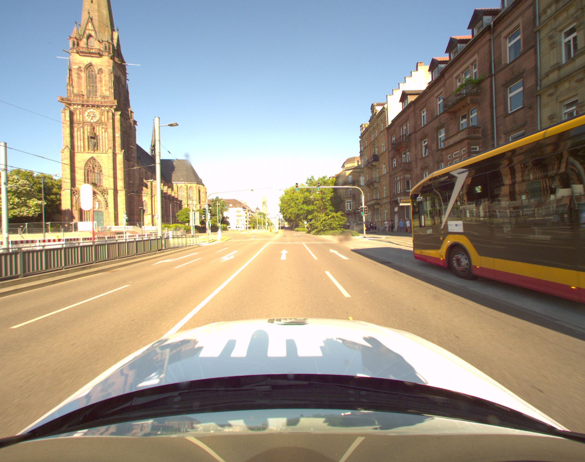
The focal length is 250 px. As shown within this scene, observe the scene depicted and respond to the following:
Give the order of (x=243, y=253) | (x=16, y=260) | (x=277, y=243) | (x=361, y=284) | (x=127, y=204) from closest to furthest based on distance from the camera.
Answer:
(x=361, y=284) → (x=16, y=260) → (x=243, y=253) → (x=277, y=243) → (x=127, y=204)

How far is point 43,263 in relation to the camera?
8.07 metres

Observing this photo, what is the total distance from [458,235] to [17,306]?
10958mm

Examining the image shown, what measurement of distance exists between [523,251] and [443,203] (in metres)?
3.08

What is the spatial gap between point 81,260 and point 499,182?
548 inches

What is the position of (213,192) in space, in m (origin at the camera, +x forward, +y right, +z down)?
(25.78, -8.52, -4.06)

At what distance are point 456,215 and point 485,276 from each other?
2.59m

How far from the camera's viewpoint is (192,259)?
12.7 meters

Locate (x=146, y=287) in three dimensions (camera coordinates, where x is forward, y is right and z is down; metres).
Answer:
(6.62, -4.00, 1.53)

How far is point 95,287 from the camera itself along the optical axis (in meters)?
6.92

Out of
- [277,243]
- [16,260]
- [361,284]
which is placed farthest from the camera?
[277,243]

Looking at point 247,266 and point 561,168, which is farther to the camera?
point 247,266

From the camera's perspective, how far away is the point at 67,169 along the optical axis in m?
54.7

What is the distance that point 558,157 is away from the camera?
4216 millimetres

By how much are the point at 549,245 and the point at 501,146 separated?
2.25 metres

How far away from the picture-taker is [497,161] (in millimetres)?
5381

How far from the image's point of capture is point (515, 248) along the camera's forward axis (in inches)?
204

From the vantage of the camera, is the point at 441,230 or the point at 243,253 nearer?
the point at 441,230

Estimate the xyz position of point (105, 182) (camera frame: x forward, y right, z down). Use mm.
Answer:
(57866, -45722, -11580)

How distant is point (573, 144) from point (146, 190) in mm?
81143

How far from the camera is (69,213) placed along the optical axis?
54791 mm

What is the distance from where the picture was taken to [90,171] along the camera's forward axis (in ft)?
189

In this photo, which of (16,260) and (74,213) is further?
(74,213)
